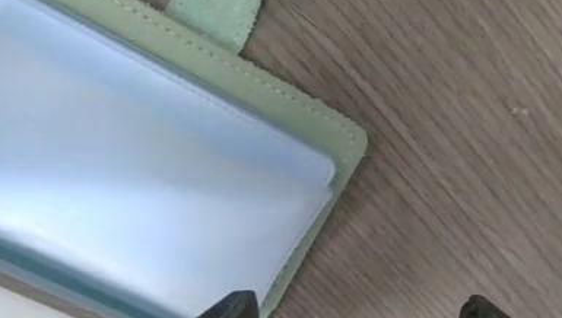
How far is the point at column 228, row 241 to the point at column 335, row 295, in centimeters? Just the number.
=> 3.7
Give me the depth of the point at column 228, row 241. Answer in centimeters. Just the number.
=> 17.3
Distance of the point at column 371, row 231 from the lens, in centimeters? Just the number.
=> 18.3
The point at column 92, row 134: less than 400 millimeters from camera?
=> Yes.
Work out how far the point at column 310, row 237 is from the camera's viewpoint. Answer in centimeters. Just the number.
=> 18.3
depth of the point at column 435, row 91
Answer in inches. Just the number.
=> 7.0
